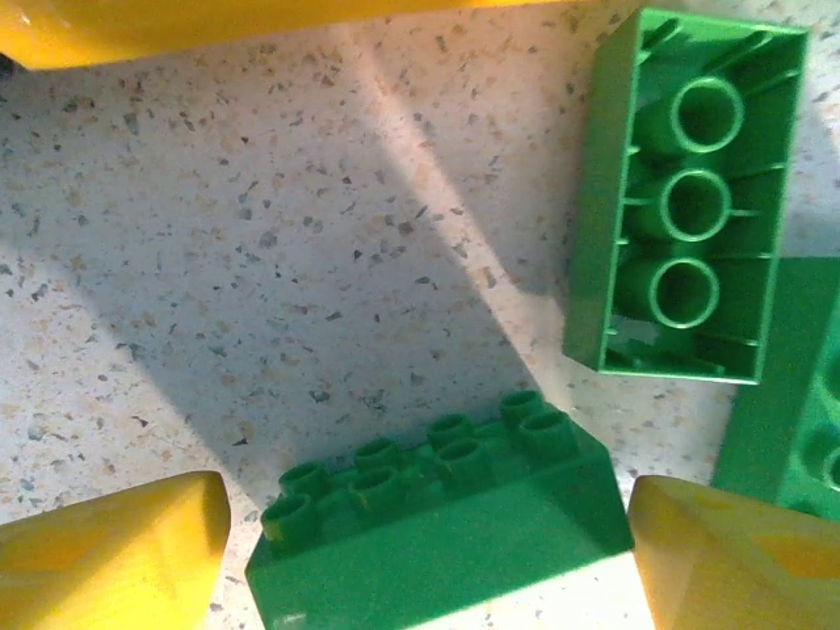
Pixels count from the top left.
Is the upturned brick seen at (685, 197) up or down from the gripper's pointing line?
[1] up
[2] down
1
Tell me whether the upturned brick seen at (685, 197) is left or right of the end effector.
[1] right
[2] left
1
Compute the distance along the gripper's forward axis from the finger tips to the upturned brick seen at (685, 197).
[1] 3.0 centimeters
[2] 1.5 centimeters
1
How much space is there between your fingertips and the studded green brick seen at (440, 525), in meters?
0.010 meters
